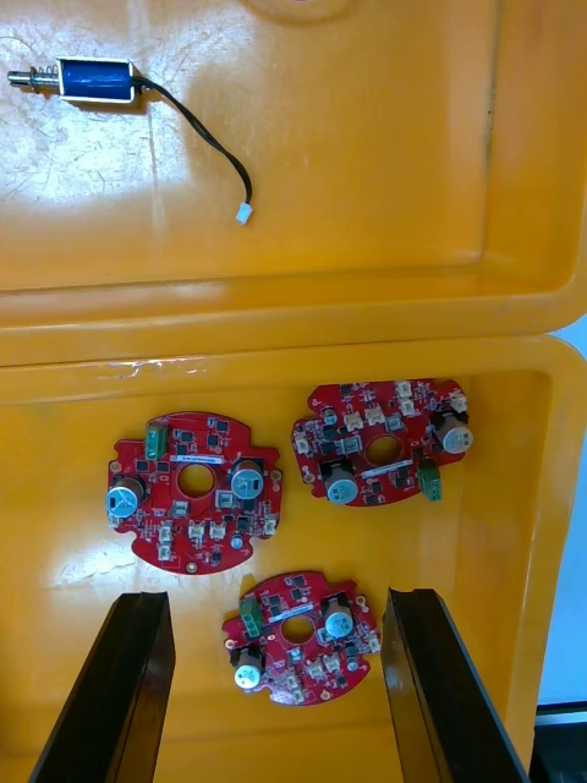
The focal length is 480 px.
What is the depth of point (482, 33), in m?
0.204
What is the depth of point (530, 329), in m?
0.178
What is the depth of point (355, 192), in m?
0.222
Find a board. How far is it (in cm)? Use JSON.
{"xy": [165, 526], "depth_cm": 25.6}
